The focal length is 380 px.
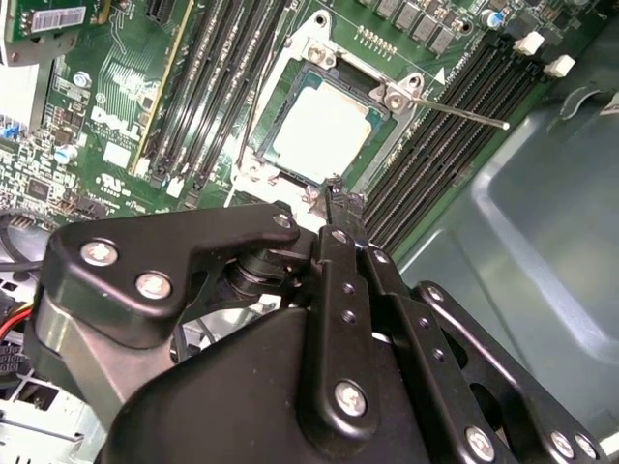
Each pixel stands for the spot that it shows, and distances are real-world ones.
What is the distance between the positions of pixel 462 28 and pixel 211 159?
144 millimetres

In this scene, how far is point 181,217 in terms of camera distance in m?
0.091

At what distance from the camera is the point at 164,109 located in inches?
7.46

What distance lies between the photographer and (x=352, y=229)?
5.53 inches

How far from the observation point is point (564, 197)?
0.551 ft

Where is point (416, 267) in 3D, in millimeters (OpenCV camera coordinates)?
(68, 24, 241)

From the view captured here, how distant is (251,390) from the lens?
0.064 metres

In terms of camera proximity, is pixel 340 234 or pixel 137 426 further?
pixel 340 234

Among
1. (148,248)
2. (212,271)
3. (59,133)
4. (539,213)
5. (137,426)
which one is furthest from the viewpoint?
(59,133)

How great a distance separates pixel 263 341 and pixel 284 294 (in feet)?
0.133

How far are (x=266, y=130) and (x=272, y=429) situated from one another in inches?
6.70

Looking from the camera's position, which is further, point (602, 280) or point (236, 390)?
point (602, 280)

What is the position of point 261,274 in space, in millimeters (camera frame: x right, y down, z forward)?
(-13, 13, 111)

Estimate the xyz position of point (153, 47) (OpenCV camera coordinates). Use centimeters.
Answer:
(-7.6, -8.9, 18.6)

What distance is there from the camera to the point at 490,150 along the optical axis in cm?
21.4

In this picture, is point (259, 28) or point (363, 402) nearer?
point (363, 402)

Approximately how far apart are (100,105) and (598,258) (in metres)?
0.239

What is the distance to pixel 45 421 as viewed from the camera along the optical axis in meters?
0.224

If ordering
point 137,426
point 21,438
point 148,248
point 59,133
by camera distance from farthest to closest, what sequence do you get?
point 21,438
point 59,133
point 148,248
point 137,426

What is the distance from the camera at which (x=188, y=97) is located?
195 mm

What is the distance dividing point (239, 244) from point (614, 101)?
0.172 m

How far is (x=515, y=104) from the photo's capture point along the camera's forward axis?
7.75 inches

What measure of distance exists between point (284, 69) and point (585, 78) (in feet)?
0.475
